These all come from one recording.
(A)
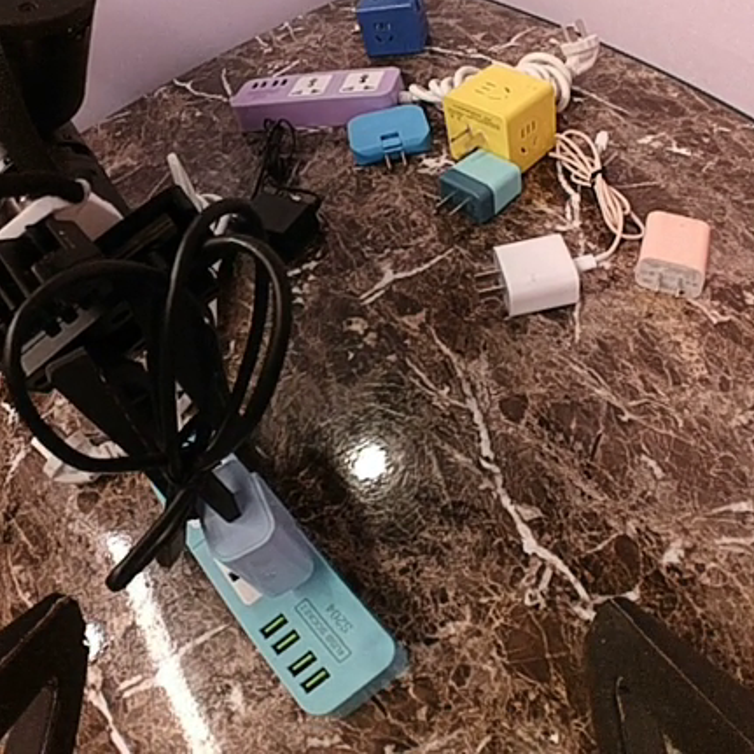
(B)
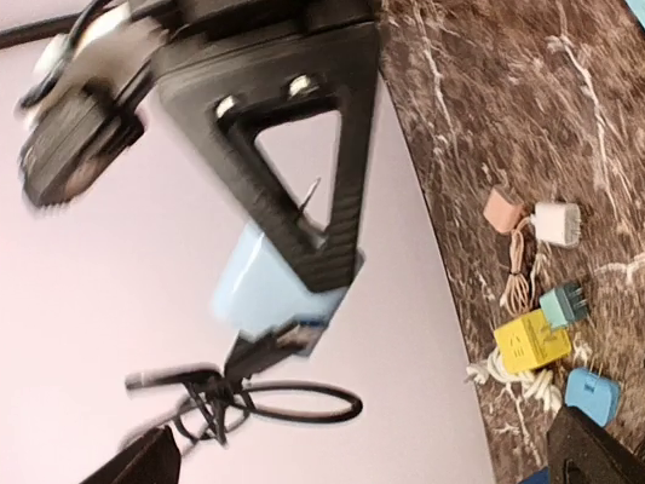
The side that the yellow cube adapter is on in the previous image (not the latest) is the right.
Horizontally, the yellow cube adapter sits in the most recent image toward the right.
